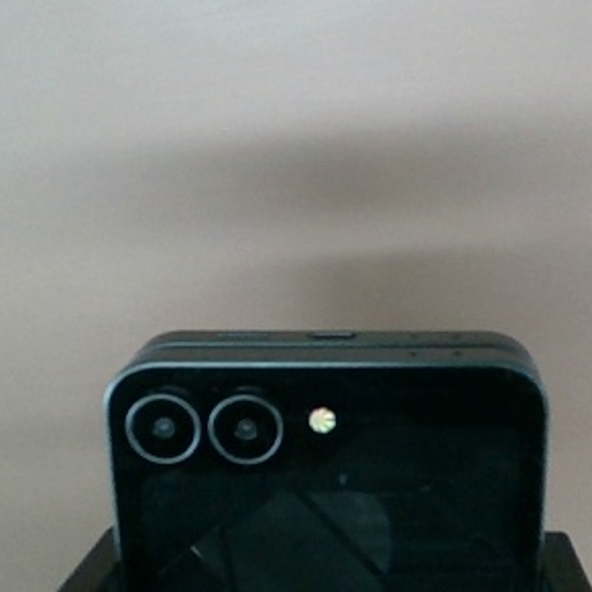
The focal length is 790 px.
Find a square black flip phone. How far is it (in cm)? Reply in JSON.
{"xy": [328, 495], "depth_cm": 12.8}
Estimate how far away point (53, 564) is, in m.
0.305
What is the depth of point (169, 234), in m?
0.275
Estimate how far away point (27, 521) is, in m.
0.300
